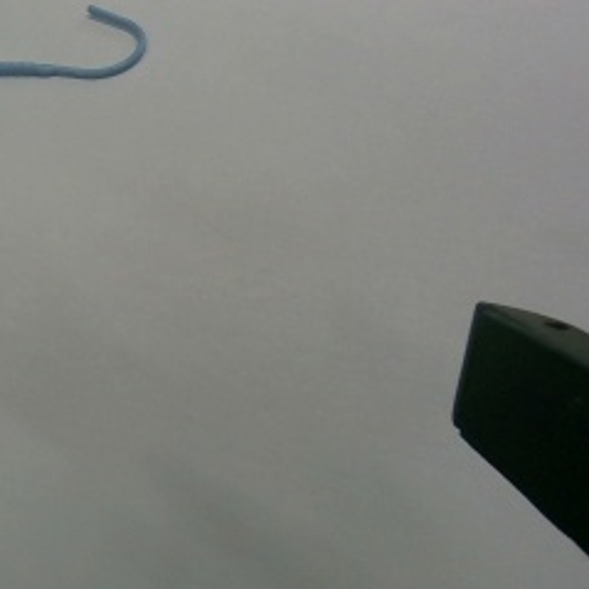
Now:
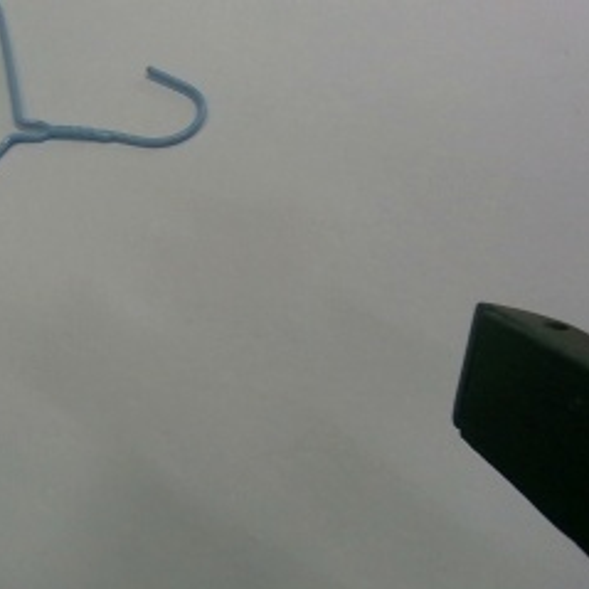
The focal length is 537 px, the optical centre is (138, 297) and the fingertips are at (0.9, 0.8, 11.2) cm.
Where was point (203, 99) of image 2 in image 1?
[143, 32]
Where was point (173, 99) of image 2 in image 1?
[114, 34]
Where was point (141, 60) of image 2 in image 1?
[84, 3]
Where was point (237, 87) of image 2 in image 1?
[178, 20]
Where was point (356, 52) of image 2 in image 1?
out of view
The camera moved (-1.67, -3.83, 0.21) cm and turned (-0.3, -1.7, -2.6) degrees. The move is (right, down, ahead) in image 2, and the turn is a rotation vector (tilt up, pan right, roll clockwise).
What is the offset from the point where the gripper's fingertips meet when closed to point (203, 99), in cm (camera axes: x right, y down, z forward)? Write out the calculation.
In image 1: (143, 32)
Lens distortion: small
Corrected for the turn = (143, 32) rotated by (0.3, 1.7, 2.6) degrees = (171, 29)
Disparity in y = 29 - 99 = -70 px
Pixels from centre = 29 - 297 = -268 px
Depth = (focal length * move down - pixels from centre * move ahead) / disparity = (537 * (-3.83) - (-268) * 0.21) / (-70) = (-2056.71 - (-56.28)) / (-70) = -2000.43 / (-70) = 28.6 cm
Right of the camera = (x - centre x) * depth / focal length = (203 - 138) * 28.6 / 537 = 3.5 cm
Down from the camera = (y - centre y) * depth / focal length = (99 - 297) * 28.6 / 537 = -10.5 cm
Offset = (right, down, depth) - fingertips = (3.5, -10.5, 28.6) - (0.9, 0.8, 11.2) = (2.6, -11.3, 17.4) cm
Would closing now pinch that exact spot? no
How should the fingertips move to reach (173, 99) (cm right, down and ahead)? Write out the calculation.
In image 1: (114, 34)
Lens distortion: small
Corrected for the turn = (114, 34) rotated by (0.3, 1.7, 2.6) degrees = (142, 30)
Disparity in y = 30 - 99 = -69 px
Pixels from centre = 30 - 297 = -267 px
Depth = (focal length * move down - pixels from centre * move ahead) / disparity = (537 * (-3.83) - (-267) * 0.21) / (-69) = (-2056.71 - (-56.07)) / (-69) = -2000.64 / (-69) = 29.0 cm
Right of the camera = (x - centre x) * depth / focal length = (173 - 138) * 29.0 / 537 = 1.9 cm
Down from the camera = (y - centre y) * depth / focal length = (99 - 297) * 29.0 / 537 = -10.7 cm
Offset = (right, down, depth) - fingertips = (1.9, -10.7, 29.0) - (0.9, 0.8, 11.2) = (1.0, -11.5, 17.8) cm
Would closing now pinch that exact spot? no
